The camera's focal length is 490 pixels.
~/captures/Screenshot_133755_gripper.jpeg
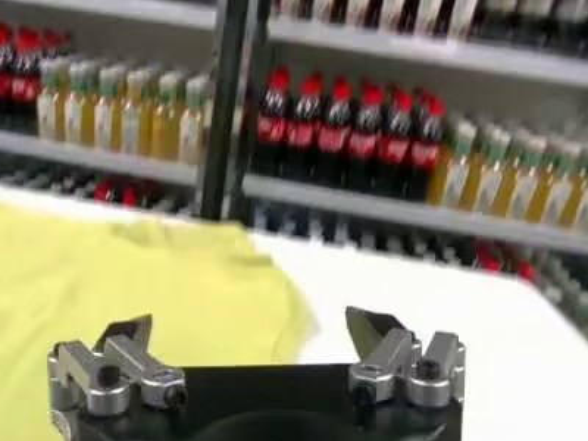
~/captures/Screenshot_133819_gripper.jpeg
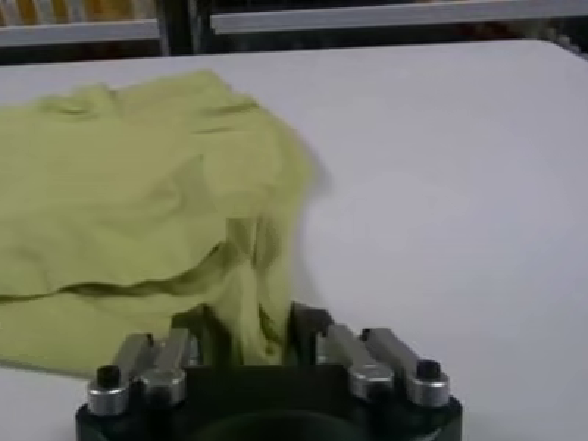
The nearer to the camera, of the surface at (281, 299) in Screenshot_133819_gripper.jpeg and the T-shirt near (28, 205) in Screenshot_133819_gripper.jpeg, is the surface at (281, 299) in Screenshot_133819_gripper.jpeg.
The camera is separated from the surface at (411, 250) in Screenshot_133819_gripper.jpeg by 293 millimeters.
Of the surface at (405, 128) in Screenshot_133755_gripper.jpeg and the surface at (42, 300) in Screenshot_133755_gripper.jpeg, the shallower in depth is the surface at (42, 300) in Screenshot_133755_gripper.jpeg.
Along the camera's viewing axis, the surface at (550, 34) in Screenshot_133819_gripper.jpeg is 1250 millimeters out.
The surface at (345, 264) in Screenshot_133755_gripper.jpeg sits 467 millimeters from the camera.
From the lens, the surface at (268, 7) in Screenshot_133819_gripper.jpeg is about 1013 millimeters away.
